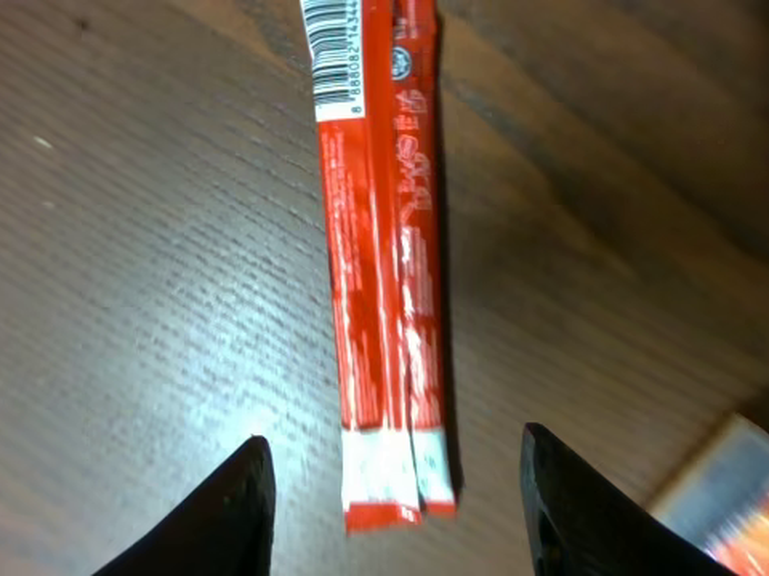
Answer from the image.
**Question:** How far forward is the slim red packet at (369, 34), measured from the fingertips along where the gripper points (mm)?
**Answer:** 69 mm

**Question:** How far sideways must you move the gripper to be aligned with the slim red packet at (369, 34) (mm)?
**Answer:** Left: 4 mm

